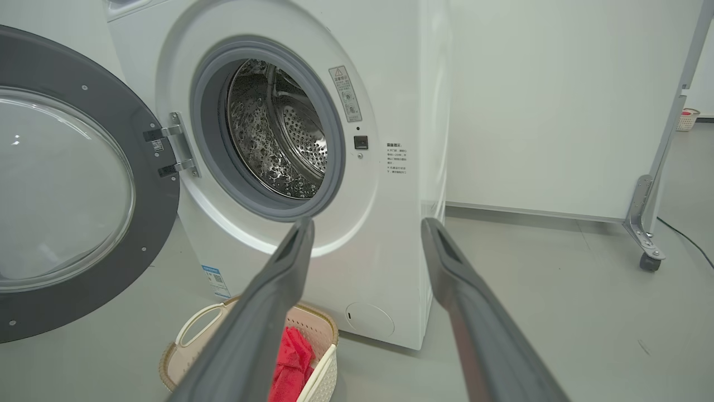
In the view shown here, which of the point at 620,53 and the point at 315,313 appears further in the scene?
the point at 620,53

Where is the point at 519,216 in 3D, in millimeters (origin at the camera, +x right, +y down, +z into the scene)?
(638, -21, 1065)

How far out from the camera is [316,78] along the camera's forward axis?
0.400m

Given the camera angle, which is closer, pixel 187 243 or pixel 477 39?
pixel 477 39

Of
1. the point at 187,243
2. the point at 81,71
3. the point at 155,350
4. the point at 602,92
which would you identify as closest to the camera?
the point at 81,71

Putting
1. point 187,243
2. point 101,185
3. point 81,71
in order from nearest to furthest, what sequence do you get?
point 81,71, point 101,185, point 187,243

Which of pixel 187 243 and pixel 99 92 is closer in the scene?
pixel 99 92

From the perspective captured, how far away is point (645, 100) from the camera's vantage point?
27.74 inches

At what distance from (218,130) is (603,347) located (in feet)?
3.044

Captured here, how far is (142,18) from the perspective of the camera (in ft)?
1.349

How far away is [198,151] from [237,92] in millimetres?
145

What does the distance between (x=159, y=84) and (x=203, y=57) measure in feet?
0.354

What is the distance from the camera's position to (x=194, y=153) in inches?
22.07

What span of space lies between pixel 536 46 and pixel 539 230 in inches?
23.15

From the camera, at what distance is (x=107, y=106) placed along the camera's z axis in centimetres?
41.2

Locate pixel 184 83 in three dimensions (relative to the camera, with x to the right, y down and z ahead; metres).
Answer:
(-0.305, -0.244, 0.474)

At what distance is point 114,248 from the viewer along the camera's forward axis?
44.6 cm

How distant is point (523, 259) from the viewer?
84.2cm

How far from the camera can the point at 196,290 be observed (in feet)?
2.772

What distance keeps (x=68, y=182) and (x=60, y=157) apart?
0.038 meters

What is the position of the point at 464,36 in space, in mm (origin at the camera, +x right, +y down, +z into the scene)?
(321, -551, 800)

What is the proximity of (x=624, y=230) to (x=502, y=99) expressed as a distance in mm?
633

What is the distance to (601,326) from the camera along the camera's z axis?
0.603m
